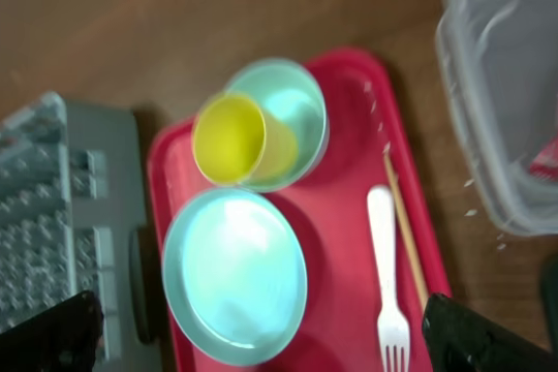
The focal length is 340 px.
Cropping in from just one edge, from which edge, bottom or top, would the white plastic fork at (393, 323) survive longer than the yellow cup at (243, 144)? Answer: top
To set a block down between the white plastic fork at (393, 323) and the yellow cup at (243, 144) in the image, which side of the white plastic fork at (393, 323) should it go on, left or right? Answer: left
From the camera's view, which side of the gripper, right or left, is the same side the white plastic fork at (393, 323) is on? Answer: right
